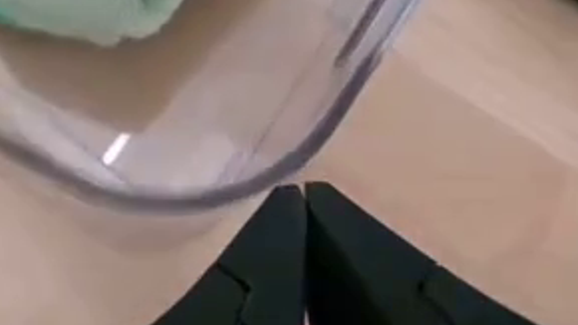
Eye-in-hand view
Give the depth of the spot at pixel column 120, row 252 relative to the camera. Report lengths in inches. 7.4 inches
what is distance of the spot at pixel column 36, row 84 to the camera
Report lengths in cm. 19.7 centimetres
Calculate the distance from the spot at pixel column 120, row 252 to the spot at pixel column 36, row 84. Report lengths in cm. 5.9 centimetres
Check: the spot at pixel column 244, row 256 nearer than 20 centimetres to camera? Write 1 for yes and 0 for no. 1
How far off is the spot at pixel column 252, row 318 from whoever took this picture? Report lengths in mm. 64 millimetres
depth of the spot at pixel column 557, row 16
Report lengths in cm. 24.7 centimetres
